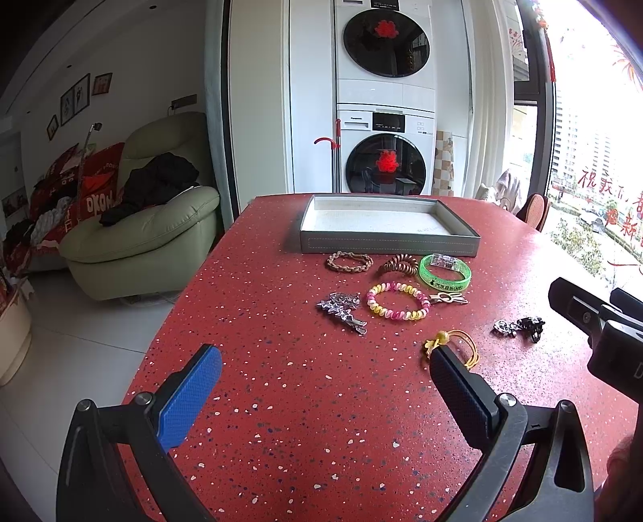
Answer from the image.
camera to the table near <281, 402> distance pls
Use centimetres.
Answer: About 17.4 cm.
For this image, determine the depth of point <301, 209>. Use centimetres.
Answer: Maybe 55.8 cm.
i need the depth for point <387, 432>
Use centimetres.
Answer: Roughly 14.8 cm.
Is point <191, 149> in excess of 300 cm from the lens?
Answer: No
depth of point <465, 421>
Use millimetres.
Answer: It's roughly 68 mm from the lens.
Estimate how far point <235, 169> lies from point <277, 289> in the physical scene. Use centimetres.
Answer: Estimated: 102.3 cm.
